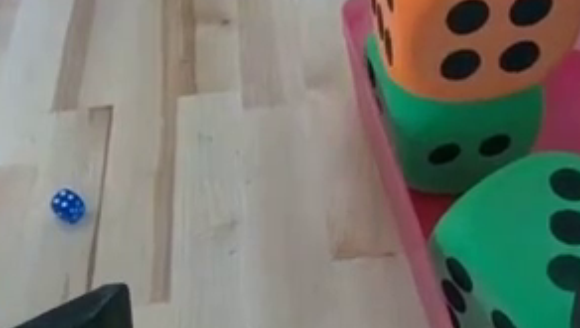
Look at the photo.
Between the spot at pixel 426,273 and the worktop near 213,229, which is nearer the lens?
spot at pixel 426,273
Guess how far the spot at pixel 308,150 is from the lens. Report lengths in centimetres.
39.8
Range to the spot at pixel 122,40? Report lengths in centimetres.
48.2
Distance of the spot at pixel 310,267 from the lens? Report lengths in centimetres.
34.3
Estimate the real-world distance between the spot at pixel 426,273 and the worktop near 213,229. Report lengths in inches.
5.3
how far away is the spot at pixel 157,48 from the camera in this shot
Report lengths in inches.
18.6
